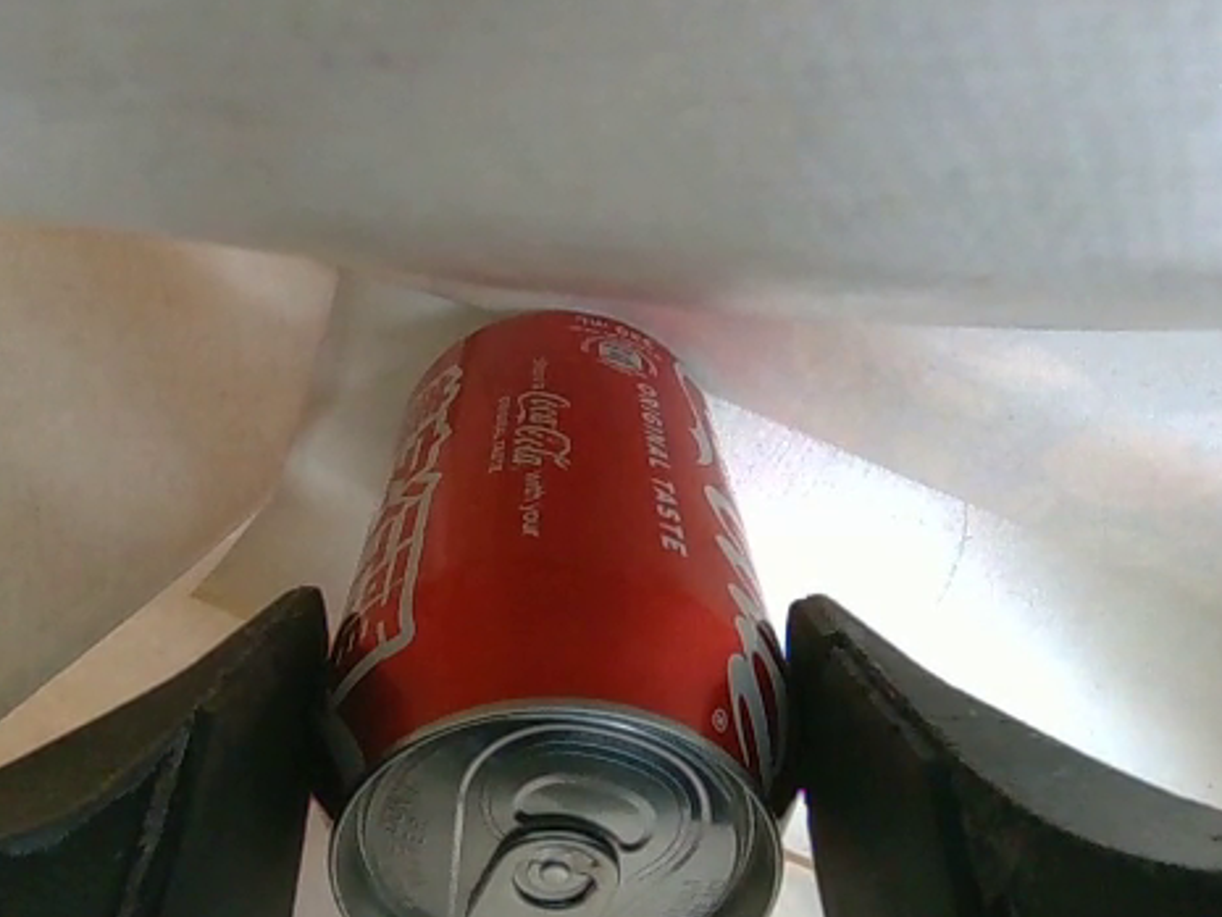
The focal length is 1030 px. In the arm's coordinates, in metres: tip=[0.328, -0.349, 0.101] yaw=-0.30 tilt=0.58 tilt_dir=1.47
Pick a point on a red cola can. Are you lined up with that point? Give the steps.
Red cola can: pixel (558, 723)
Where the gripper would land: (563, 606)
Gap right in the picture ≈ 0.006 m
Gap up in the picture ≈ 0.007 m (measured parallel to the ground, though from here the point appears below the landing spot)
Picture right, in the arm's axes = (cos(yaw), sin(yaw)) = (cos(-0.30), sin(-0.30)) = (0.955, -0.296)
Picture up, in the arm's axes = (-sin(yaw), cos(yaw)) = (0.296, 0.955)
Move = gap right · picture right + gap up · picture up = 0.006 · (0.955, -0.296) + 0.007 · (0.296, 0.955) = (0.008, 0.005) m
New position = tip + move = (0.328, -0.349) + (0.008, 0.005) = (0.336, -0.344) m
Length of the move = √(0.008² + 0.005²) = 0.009 m
Lined up (within 0.02 m)? 0.009 < 0.02, so yes
